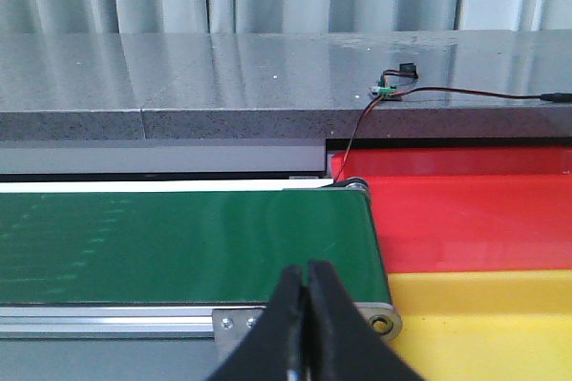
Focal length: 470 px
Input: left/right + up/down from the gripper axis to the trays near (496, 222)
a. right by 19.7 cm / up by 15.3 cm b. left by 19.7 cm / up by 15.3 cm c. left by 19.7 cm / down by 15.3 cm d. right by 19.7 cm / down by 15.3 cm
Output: d
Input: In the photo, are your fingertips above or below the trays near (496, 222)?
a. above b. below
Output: b
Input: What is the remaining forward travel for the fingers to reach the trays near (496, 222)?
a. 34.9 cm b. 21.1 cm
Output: a
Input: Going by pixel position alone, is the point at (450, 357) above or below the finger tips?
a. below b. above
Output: a
